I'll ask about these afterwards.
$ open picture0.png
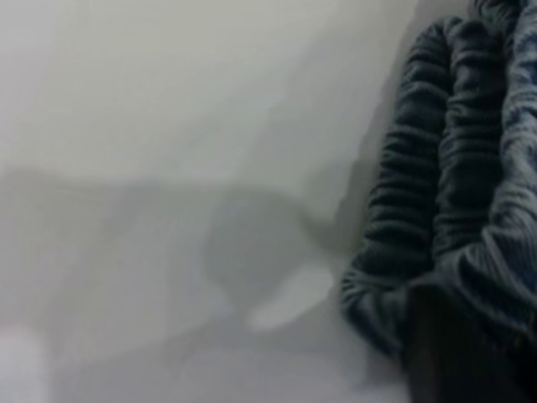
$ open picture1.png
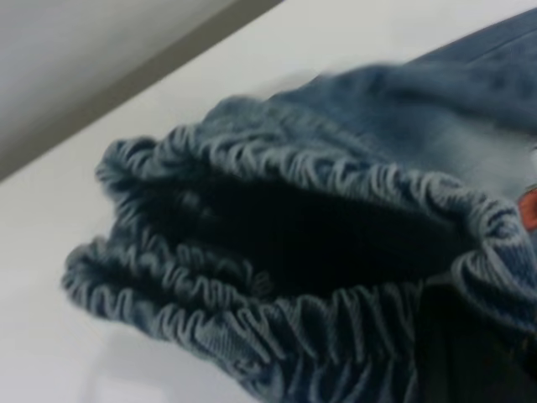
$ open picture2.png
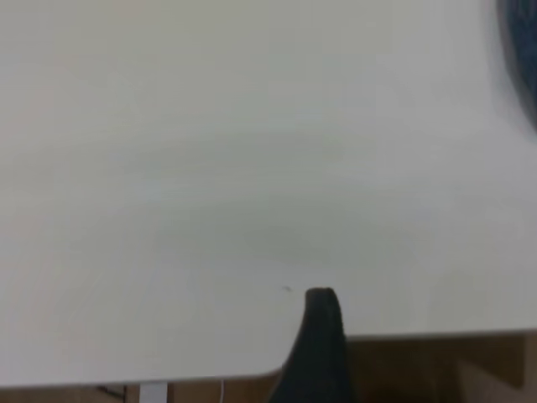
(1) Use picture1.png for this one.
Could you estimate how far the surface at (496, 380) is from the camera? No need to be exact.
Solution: 3 in
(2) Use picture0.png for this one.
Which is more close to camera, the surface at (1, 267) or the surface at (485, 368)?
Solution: the surface at (485, 368)
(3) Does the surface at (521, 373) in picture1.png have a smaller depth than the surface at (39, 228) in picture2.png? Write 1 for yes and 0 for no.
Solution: 1
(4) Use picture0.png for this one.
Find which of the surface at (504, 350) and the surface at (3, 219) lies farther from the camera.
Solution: the surface at (3, 219)
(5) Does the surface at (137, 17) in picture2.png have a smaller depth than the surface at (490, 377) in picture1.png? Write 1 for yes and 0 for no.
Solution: 0
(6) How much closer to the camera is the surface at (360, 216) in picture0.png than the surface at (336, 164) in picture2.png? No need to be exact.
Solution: 12 in
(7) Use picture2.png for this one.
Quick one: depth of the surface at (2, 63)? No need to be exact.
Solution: 19 in
